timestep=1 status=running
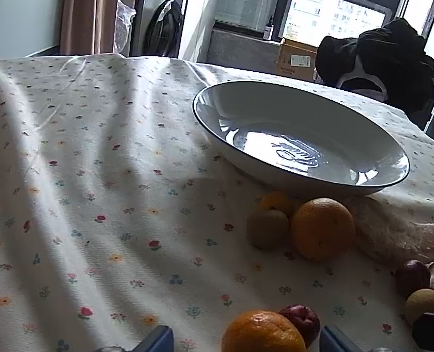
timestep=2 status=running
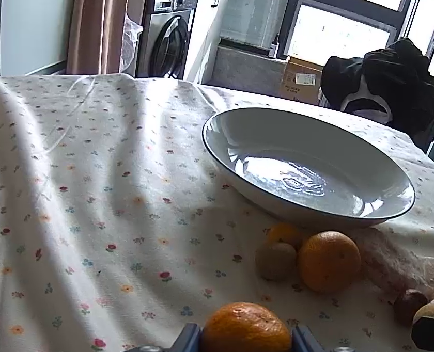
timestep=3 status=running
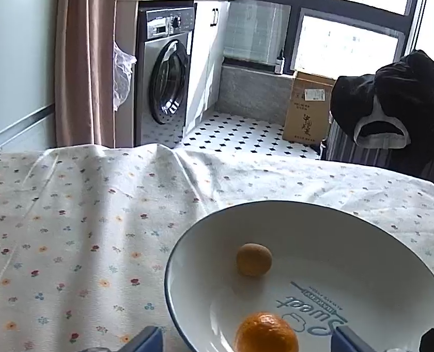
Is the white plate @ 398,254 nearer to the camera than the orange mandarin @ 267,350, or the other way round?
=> the orange mandarin
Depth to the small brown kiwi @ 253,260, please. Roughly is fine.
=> roughly 11 inches
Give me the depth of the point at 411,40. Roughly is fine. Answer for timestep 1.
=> roughly 46 inches
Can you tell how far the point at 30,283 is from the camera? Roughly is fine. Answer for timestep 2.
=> roughly 8 inches
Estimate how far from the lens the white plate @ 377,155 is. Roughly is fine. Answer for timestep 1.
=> roughly 14 inches
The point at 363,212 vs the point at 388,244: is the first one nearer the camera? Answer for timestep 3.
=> nope
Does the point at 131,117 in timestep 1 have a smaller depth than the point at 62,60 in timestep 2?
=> yep
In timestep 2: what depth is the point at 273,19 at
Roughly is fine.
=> roughly 111 inches
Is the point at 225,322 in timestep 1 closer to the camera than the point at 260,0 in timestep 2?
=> yep
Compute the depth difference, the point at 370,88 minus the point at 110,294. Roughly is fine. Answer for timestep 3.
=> roughly 35 inches
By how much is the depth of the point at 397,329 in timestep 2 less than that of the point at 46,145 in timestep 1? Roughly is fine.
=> 3 inches
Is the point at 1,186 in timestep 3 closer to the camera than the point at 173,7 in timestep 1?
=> yep
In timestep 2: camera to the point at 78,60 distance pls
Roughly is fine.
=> roughly 48 inches
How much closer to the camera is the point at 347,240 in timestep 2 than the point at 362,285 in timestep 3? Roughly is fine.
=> 2 inches
